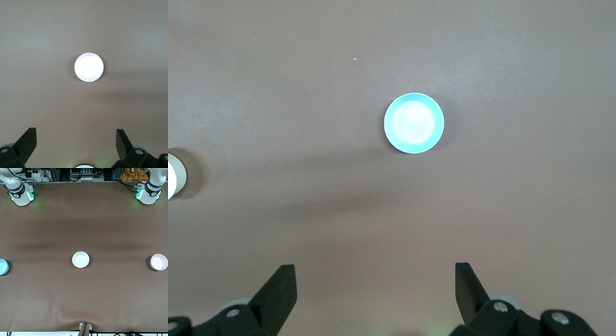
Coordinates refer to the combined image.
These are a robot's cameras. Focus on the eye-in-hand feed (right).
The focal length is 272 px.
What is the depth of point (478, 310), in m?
0.112
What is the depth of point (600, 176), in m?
0.598
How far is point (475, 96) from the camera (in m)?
0.574
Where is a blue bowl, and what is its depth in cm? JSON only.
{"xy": [414, 122], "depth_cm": 58.4}
